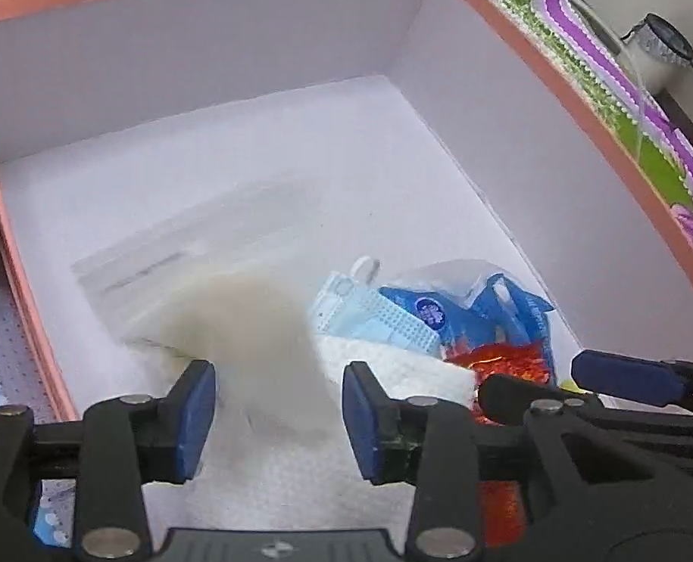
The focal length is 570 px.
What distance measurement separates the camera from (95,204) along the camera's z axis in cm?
28.9

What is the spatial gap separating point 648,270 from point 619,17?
80.56 inches

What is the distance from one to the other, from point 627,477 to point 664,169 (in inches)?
21.81

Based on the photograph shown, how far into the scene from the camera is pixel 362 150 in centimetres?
37.6

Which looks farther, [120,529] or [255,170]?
[255,170]

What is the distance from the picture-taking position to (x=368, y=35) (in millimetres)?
359

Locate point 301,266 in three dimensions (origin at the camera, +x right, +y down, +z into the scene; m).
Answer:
(-0.025, -0.008, 0.319)

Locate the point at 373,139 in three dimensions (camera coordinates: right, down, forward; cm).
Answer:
(1.9, -9.8, 38.5)

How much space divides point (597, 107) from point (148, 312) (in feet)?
1.602

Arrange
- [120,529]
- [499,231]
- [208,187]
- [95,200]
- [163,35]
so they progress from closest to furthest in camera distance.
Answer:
[120,529], [163,35], [95,200], [208,187], [499,231]

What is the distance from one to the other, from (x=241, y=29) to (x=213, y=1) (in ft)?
0.102

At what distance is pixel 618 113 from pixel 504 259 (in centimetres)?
30.1

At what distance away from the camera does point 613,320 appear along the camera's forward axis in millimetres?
333

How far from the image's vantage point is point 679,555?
0.055 m

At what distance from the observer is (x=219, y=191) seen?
321mm

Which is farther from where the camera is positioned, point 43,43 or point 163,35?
point 163,35

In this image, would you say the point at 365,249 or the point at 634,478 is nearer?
the point at 634,478

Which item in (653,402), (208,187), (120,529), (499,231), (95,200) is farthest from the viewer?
(499,231)

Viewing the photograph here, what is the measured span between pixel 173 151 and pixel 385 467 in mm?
269

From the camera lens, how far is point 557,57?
54.5 cm

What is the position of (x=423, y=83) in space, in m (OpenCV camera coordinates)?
(0.059, -0.143, 0.396)

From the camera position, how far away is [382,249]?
34.3 cm

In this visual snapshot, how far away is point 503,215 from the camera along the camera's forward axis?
38.3 centimetres
